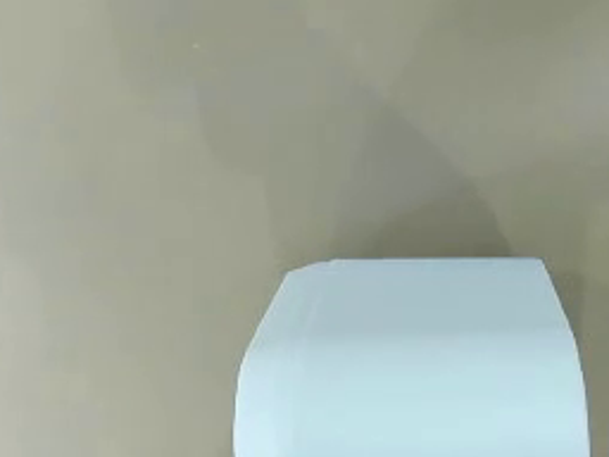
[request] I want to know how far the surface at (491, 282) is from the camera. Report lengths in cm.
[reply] 13
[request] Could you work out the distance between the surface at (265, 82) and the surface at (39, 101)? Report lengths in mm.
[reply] 51
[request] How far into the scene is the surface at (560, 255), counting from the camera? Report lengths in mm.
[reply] 165
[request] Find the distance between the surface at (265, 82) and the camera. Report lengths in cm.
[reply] 17
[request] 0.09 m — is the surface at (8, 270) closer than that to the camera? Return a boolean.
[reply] false
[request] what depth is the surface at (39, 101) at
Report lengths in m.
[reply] 0.18
